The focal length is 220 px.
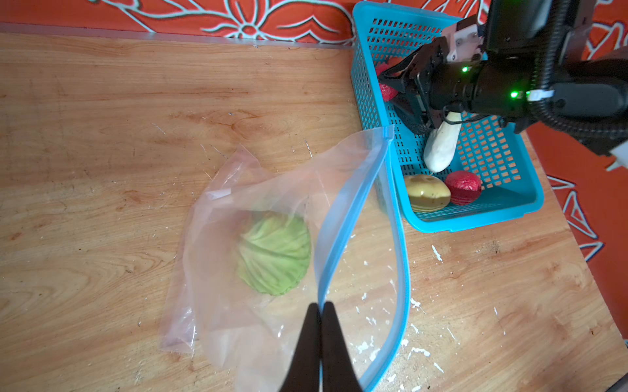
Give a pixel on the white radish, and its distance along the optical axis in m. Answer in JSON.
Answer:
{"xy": [442, 146], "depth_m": 0.397}

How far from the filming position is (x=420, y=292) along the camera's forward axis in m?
0.36

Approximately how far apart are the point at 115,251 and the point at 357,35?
17.00 inches

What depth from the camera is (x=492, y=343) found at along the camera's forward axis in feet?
1.21

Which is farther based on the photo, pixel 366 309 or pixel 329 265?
pixel 366 309

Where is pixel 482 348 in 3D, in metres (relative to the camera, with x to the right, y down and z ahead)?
(0.269, 0.248, 0.363)

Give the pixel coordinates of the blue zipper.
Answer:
(350, 209)

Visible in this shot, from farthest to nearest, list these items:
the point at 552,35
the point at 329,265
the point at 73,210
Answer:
the point at 73,210 > the point at 552,35 > the point at 329,265

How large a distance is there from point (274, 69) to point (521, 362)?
64.4 cm

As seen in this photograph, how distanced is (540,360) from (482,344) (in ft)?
0.41

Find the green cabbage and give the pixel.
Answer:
(275, 252)

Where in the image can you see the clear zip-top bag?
[237,203]

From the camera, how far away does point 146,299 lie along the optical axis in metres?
0.27

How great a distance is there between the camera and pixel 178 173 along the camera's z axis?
31.3 centimetres

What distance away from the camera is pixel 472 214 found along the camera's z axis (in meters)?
0.30

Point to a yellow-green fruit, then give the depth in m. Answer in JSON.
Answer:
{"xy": [427, 193], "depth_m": 0.343}

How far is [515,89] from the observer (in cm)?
22.5

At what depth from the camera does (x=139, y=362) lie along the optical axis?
24.9 centimetres

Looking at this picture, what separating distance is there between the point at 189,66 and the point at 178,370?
404mm

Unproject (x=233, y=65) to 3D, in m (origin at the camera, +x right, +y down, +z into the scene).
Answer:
(-0.150, -0.200, 0.383)

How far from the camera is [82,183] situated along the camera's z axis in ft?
0.92

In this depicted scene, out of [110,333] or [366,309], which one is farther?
[366,309]
